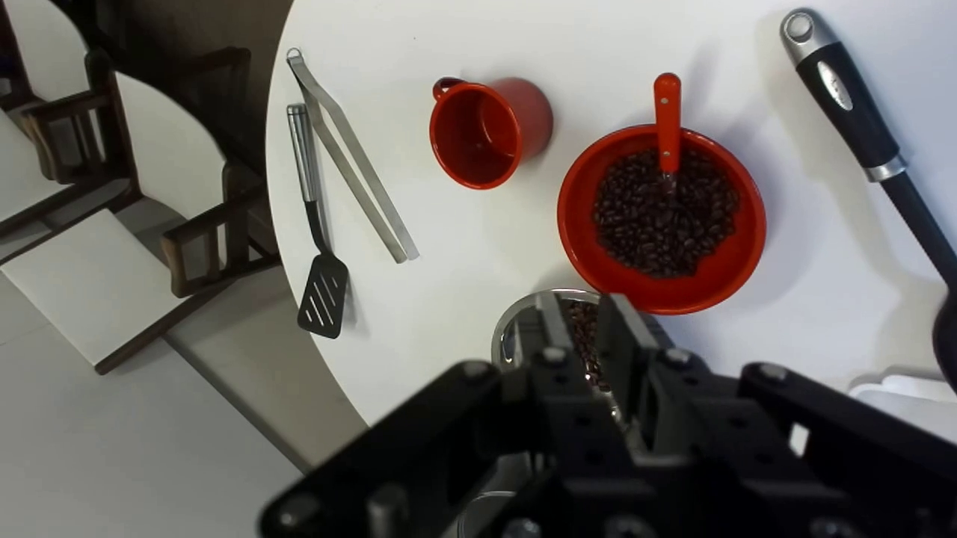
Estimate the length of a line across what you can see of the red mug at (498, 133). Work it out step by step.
Real size ~ 11.2 cm
Opposite edges: (430, 132), (551, 134)
Size in the image = sqrt((551 - 430)**2 + (134 - 132)**2) = 121 px
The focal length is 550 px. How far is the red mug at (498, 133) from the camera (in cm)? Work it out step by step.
Distance = focal length * real size / size in the image = 550 * 11.2 / 121 = 50.9 cm
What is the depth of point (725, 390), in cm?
11.8
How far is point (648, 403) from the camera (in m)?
0.127
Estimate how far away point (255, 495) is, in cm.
141.4
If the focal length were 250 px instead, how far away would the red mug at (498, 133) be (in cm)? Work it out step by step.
Distance = focal length * real size / size in the image = 250 * 11.2 / 121 = 23.1 cm
